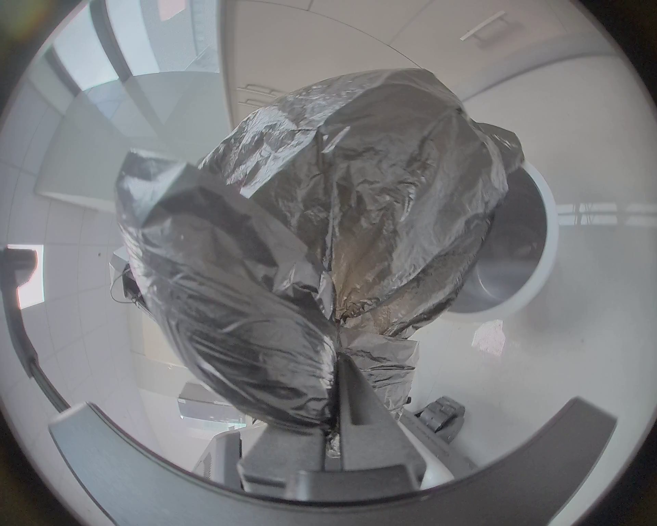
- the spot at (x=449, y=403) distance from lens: 28.2 cm
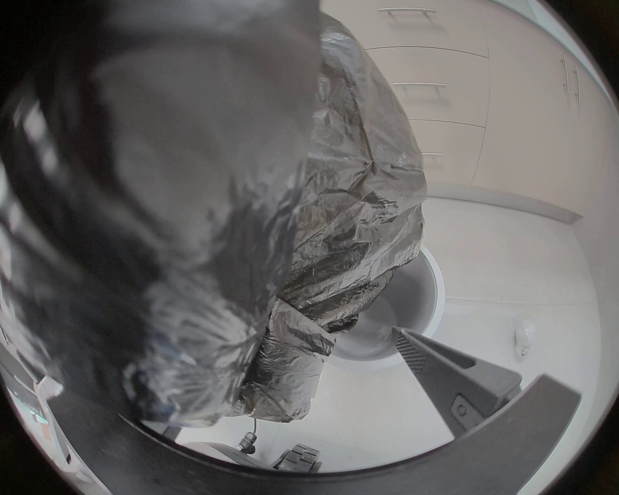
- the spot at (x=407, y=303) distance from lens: 30.9 cm
